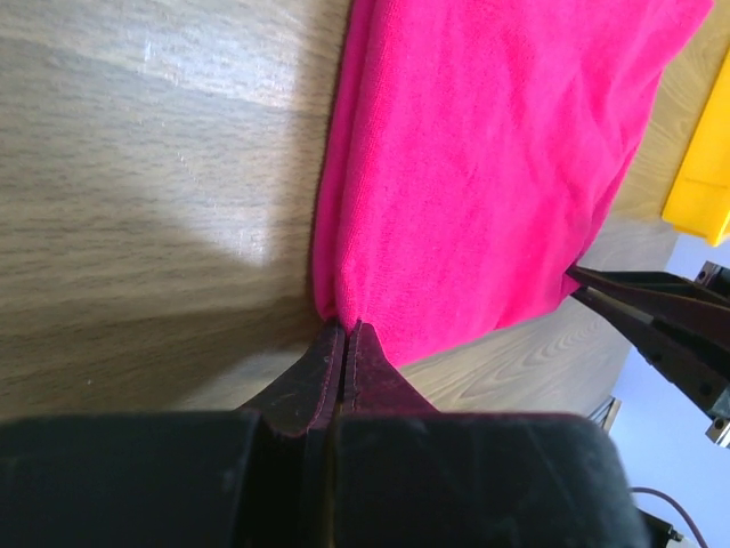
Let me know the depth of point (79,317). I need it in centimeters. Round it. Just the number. 10
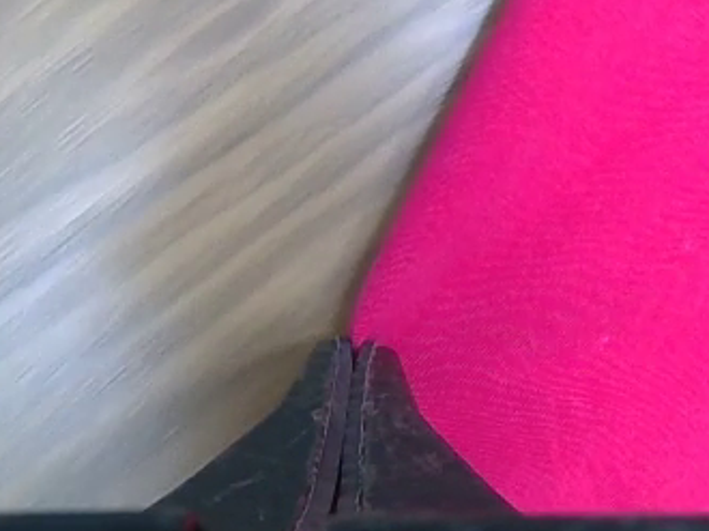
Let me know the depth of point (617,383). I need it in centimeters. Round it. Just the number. 15
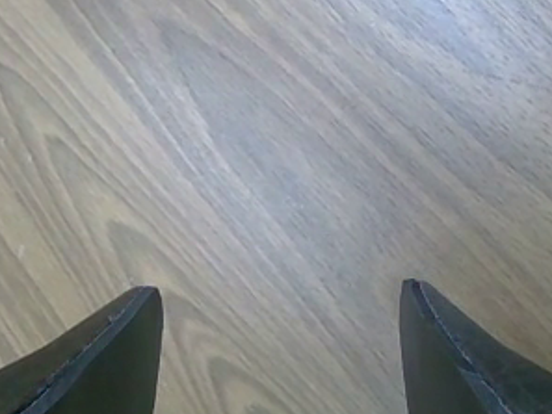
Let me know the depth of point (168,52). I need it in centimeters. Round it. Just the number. 27
